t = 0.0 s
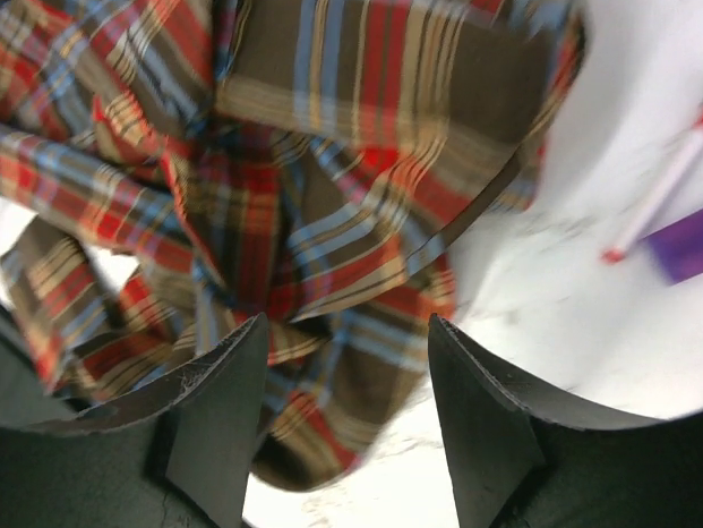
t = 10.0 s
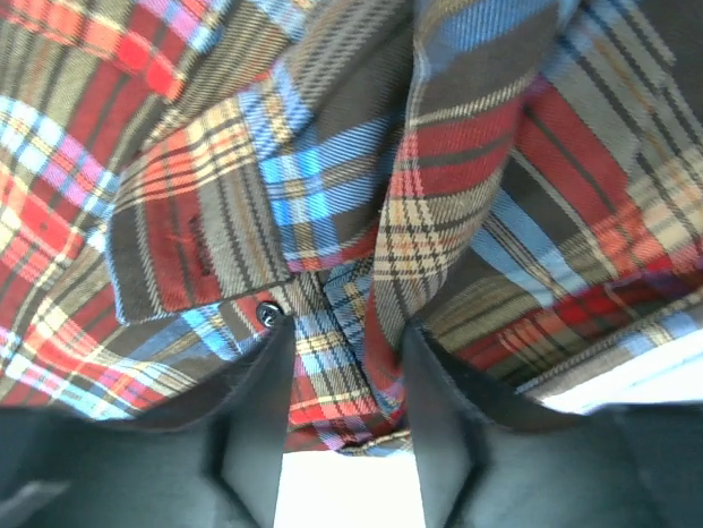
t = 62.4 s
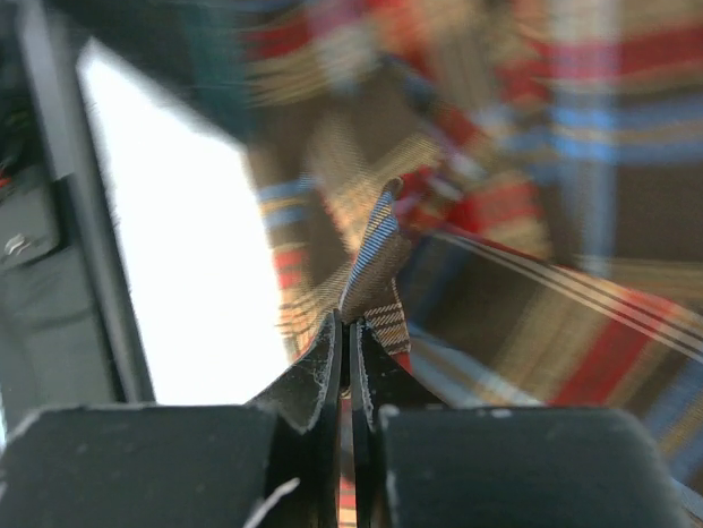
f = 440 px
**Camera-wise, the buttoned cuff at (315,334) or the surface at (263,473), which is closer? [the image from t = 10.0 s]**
The surface at (263,473)

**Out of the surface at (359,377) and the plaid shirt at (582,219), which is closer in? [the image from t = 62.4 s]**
The surface at (359,377)

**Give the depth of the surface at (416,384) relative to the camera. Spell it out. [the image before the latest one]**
One hundred seven millimetres

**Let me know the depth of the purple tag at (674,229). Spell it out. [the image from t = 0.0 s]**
Two hundred four millimetres

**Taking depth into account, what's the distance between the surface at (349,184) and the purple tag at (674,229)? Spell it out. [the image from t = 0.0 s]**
One hundred fifty-six millimetres

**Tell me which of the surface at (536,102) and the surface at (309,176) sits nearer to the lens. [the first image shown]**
The surface at (536,102)

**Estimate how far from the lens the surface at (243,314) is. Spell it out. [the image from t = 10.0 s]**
One hundred seventy-three millimetres

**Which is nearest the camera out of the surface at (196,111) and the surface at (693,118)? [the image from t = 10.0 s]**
The surface at (693,118)

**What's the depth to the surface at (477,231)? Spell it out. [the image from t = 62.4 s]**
One hundred ninety-eight millimetres

